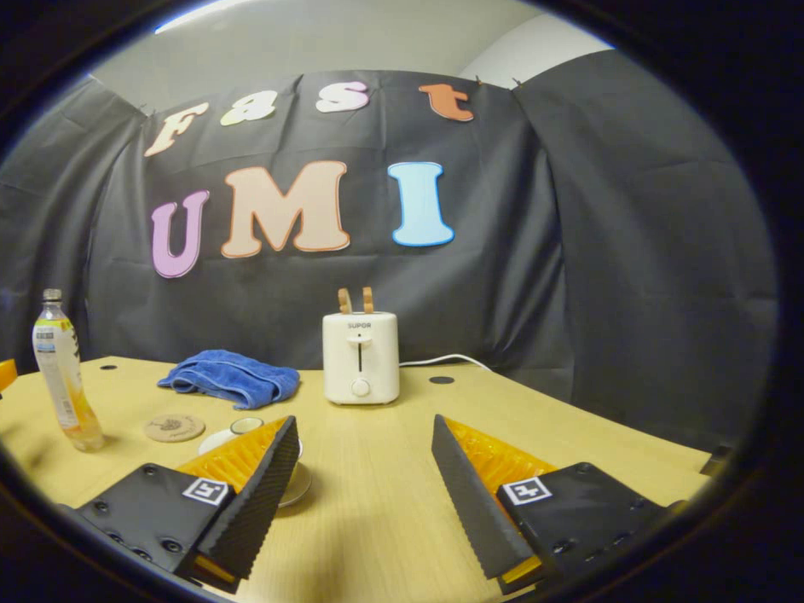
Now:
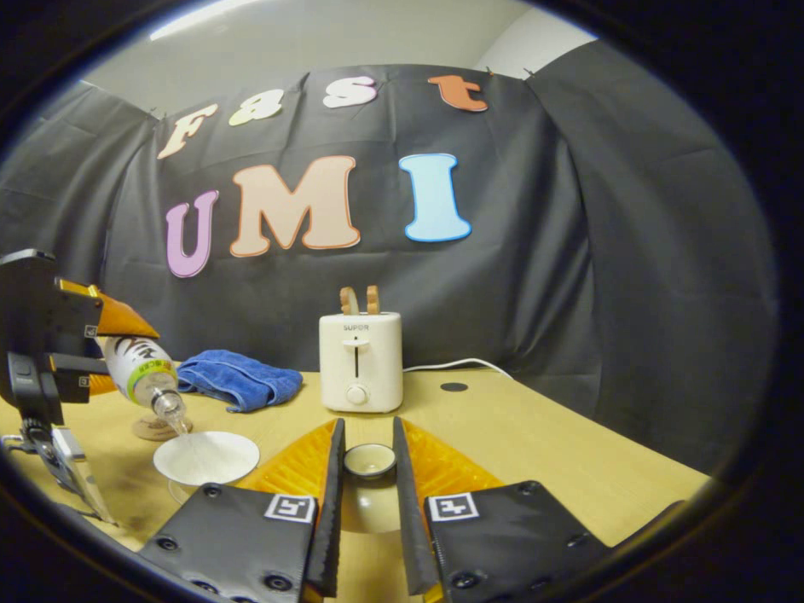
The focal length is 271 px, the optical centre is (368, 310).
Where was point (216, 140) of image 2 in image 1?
[206, 139]
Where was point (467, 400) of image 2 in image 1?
[456, 391]
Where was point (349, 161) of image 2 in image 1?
[340, 166]
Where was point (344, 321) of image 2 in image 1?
[347, 320]
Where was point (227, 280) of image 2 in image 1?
[216, 280]
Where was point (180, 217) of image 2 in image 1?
[167, 217]
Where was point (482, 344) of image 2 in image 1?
[463, 341]
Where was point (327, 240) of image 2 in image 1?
[318, 243]
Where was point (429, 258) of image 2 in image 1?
[414, 261]
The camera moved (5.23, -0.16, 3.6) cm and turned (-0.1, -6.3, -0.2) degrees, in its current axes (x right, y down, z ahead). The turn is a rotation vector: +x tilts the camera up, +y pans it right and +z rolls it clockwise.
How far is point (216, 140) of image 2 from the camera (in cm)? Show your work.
Same point in image 1: (206, 139)
Lens distortion: too large to triangulate
Estimated depth ≈ 72.8 cm
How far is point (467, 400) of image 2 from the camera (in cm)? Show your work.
Same point in image 1: (456, 391)
Lens distortion: too large to triangulate
Estimated depth ≈ 44.9 cm
